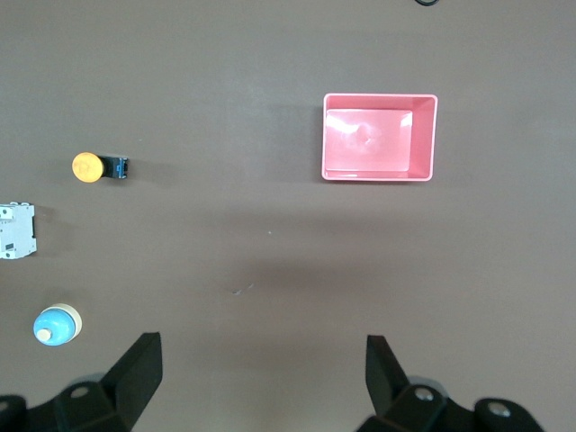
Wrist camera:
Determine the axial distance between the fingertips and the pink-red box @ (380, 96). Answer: Approx. 30.4 cm.
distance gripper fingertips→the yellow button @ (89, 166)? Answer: Estimated at 39.7 cm.
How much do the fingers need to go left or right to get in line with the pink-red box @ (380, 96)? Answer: 12.9 cm to the right, more or less.
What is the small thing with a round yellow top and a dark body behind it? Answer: Button
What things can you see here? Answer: An open pink box, a yellow button with a dark base, a pale boxy device, a round blue and white object, and black gripper fingers are on view.
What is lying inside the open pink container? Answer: Nothing
